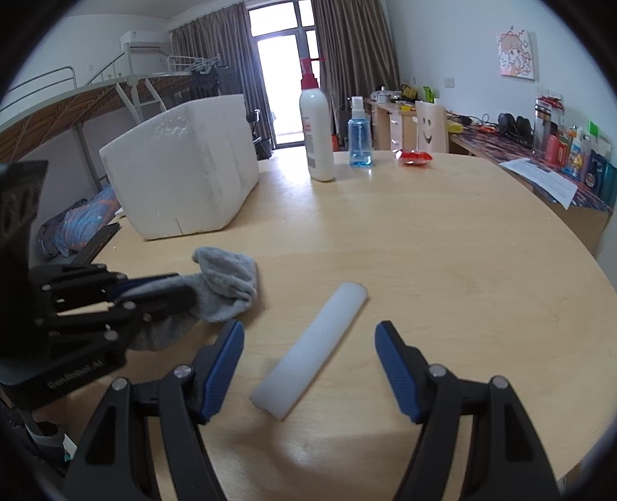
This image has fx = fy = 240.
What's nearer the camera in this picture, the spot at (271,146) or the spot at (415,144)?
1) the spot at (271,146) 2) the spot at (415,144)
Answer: 2) the spot at (415,144)
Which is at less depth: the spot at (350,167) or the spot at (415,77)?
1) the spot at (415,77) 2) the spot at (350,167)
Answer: 2) the spot at (350,167)
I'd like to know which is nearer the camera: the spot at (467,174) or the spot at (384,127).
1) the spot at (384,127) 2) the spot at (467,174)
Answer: 2) the spot at (467,174)
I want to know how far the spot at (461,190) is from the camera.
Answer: 0.3 meters
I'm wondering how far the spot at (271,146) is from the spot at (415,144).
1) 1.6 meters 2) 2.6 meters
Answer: 2) 2.6 meters
